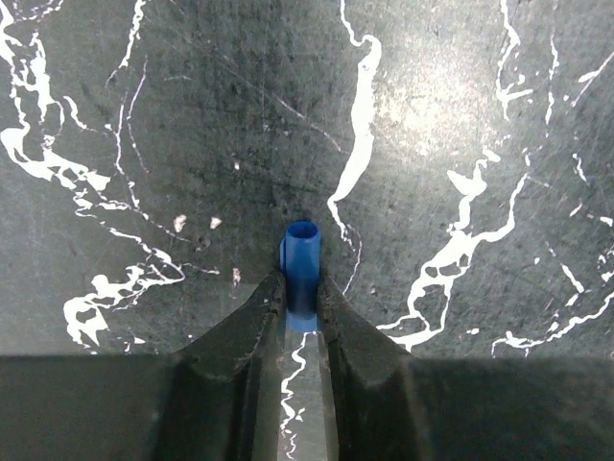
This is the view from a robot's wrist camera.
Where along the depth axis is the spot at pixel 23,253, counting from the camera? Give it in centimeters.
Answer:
14.5 cm.
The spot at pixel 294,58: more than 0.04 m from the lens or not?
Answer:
Yes.
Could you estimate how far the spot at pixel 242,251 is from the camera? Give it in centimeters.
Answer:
14.4 cm.
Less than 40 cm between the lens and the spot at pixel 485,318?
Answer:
Yes.
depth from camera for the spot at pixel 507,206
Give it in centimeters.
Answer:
13.3 cm.
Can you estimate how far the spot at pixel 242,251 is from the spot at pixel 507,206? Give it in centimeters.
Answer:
8.9 cm.
